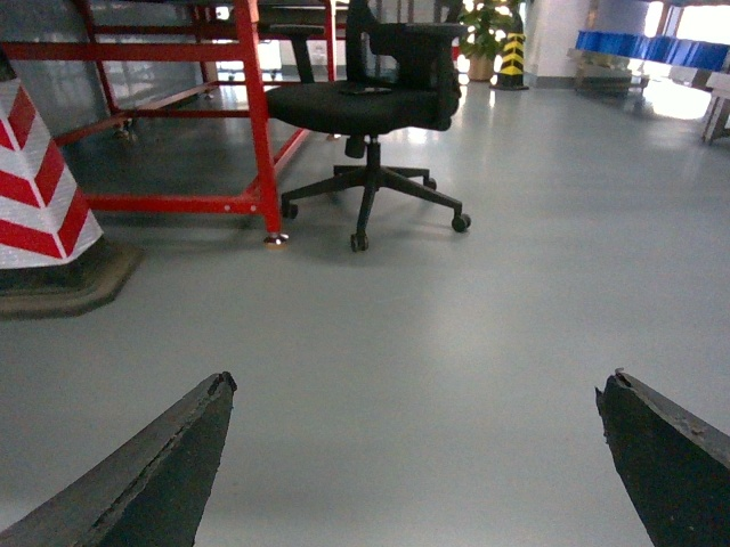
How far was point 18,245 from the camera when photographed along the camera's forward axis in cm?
109.6

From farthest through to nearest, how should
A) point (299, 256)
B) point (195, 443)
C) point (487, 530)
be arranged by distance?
point (299, 256) > point (487, 530) > point (195, 443)

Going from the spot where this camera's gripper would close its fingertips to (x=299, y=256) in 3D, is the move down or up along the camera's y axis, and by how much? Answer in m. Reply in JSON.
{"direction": "up", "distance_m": 0.101}

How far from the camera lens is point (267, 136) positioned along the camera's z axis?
126.4 centimetres

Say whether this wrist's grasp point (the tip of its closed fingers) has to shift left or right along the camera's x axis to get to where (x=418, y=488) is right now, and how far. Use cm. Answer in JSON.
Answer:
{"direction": "right", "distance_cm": 6.4}

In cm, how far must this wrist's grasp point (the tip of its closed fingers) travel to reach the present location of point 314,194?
153.0

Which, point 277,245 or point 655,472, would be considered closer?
point 655,472

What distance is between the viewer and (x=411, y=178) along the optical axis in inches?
77.04

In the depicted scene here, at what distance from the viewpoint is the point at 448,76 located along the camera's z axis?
4.080ft

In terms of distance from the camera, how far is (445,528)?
672 millimetres

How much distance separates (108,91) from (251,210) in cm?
178.7

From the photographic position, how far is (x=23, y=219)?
1.075 metres

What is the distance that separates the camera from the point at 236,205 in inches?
54.15

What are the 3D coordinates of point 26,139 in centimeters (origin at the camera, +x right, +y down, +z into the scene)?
(-79.1, -33.0, 104.2)

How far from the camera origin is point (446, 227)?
155.6cm

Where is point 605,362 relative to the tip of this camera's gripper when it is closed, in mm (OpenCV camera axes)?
(488, 148, 867)

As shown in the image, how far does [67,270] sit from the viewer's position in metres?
1.139

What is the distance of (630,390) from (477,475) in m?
0.724

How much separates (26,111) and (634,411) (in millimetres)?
1362

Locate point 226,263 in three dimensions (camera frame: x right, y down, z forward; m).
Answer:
(-0.427, -0.056, 1.338)

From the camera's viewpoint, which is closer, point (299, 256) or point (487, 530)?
point (487, 530)

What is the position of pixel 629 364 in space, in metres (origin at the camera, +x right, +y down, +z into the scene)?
(0.546, 0.173, 0.965)

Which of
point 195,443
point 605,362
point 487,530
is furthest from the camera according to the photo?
point 605,362

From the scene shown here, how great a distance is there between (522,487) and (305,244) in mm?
960

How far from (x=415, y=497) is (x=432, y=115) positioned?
3.351 feet

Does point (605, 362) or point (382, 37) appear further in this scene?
point (382, 37)

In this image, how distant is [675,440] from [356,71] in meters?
1.718
